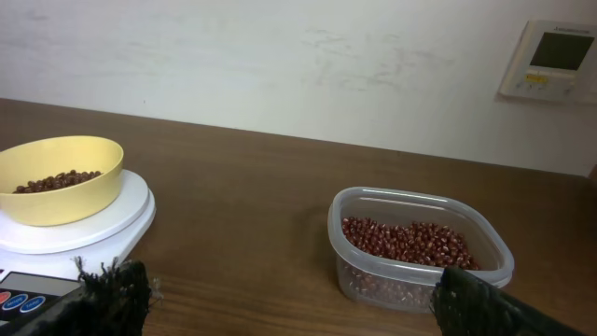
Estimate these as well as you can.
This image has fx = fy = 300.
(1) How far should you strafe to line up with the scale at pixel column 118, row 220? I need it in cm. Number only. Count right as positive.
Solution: -18.2
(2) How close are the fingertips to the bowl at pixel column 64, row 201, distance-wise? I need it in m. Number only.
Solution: 0.271
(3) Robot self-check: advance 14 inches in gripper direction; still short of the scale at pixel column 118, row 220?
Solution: Nope
